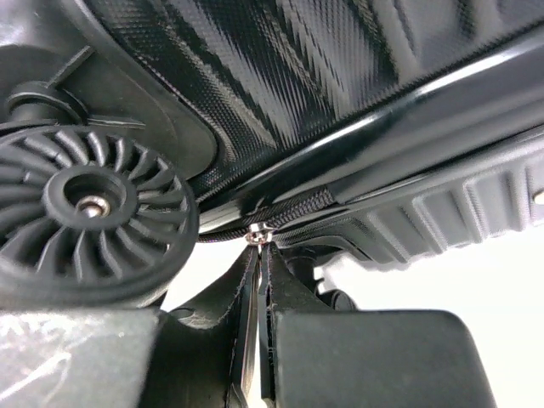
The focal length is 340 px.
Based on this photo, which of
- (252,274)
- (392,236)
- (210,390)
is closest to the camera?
(210,390)

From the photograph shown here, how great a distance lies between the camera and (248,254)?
4.98 inches

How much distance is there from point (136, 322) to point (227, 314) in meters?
0.040

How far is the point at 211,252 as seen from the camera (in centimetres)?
32.8

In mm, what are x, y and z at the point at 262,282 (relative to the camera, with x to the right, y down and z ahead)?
(-3, 23, 99)

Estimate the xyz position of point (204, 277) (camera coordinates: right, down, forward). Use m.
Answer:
(-0.064, 0.067, 0.317)

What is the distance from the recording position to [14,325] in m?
0.033

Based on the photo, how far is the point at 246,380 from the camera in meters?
0.073

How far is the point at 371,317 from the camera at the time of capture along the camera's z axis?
0.108 feet

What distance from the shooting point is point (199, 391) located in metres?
0.046

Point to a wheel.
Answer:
(86, 205)

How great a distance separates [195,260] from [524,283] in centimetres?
26.5

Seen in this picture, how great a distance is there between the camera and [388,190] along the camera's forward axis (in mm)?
122

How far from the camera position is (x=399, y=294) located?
0.689 ft

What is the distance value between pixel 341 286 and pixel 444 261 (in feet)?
0.227

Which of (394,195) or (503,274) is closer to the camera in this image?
(394,195)

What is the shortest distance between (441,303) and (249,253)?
132 millimetres

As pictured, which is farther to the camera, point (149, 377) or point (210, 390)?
point (210, 390)
